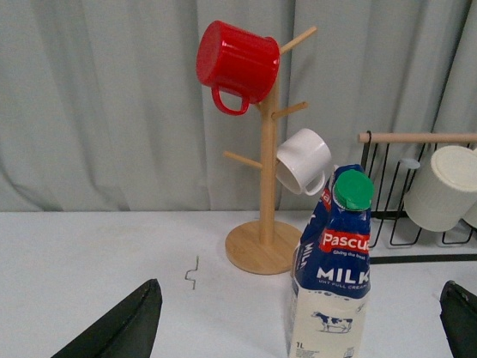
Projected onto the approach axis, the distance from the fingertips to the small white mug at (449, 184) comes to 29.1 cm.
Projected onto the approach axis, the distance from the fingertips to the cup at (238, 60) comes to 29.6 cm.
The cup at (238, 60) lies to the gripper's left.
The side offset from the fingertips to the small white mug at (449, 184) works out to 21.4 cm right.
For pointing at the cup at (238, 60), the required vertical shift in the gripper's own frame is up.
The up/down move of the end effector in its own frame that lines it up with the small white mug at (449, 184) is 10.6 cm down.
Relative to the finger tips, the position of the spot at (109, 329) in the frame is lower.
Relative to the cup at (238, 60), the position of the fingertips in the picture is lower.
